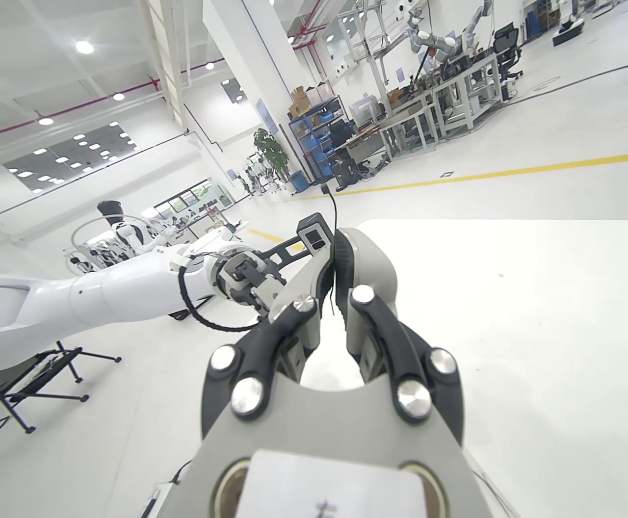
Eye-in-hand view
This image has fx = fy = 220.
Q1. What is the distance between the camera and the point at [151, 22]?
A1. Its depth is about 4.393 m.

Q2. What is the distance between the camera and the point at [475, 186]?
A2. Its depth is about 2.054 m.

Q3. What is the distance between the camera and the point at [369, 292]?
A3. Its depth is about 0.085 m.

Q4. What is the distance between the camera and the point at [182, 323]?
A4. Its depth is about 2.563 m.

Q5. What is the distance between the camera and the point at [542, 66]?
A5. Its depth is about 4.086 m.

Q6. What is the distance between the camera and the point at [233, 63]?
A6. Its depth is about 4.236 m.

